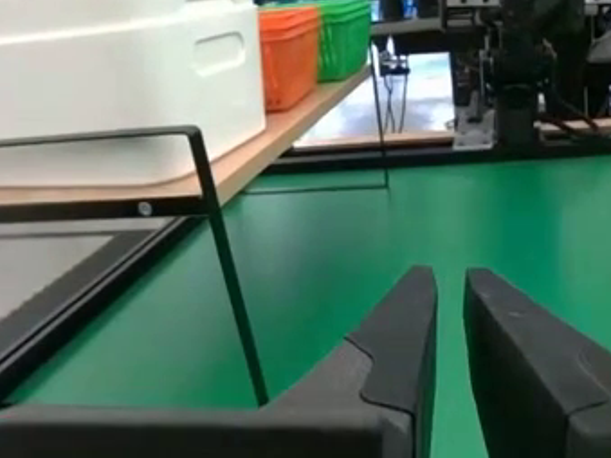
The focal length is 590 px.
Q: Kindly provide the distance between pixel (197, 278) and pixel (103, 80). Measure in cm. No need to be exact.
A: approx. 27 cm
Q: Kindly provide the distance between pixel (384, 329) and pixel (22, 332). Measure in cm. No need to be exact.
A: approx. 46 cm
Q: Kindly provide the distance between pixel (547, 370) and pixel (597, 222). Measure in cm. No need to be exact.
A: approx. 49 cm
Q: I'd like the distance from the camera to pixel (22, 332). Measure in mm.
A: approx. 479 mm
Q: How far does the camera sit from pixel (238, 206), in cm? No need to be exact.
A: approx. 71 cm
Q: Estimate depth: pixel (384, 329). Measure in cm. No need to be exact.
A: approx. 8 cm
